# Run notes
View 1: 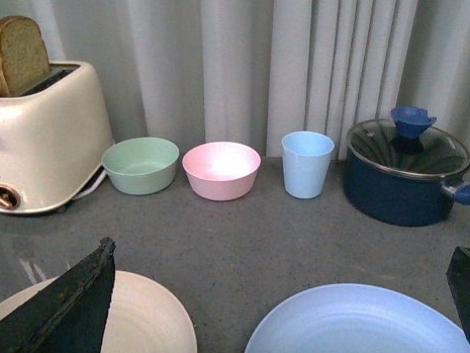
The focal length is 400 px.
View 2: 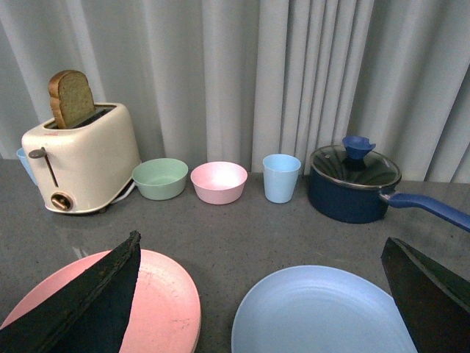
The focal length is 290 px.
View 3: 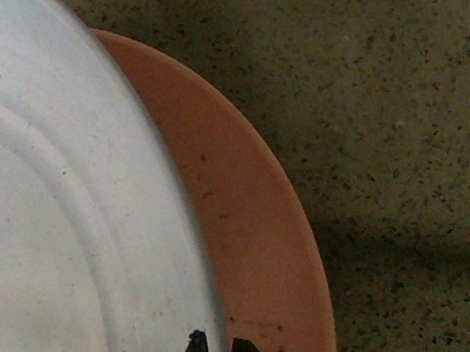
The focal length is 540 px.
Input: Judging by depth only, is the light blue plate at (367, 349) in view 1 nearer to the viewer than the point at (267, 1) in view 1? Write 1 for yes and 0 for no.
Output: 1
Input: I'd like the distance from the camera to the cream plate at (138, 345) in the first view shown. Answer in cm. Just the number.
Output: 38.6
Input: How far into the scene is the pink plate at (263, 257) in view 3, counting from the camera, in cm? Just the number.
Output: 16.3
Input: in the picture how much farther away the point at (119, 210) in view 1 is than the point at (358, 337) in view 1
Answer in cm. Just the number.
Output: 19.2
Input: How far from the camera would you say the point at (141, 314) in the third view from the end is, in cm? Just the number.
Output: 41.1
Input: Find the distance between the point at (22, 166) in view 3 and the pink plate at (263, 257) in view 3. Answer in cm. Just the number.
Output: 7.5
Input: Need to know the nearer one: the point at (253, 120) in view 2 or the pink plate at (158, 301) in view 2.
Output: pink plate at (158, 301) in view 2
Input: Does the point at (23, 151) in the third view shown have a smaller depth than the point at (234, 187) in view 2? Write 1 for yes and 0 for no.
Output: 1
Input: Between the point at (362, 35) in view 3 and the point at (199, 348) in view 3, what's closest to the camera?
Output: point at (199, 348) in view 3
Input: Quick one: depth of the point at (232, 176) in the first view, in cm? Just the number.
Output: 64.9
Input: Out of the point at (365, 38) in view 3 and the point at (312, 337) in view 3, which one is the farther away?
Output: point at (365, 38) in view 3
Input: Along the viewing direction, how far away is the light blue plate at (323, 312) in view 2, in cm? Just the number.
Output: 38.0
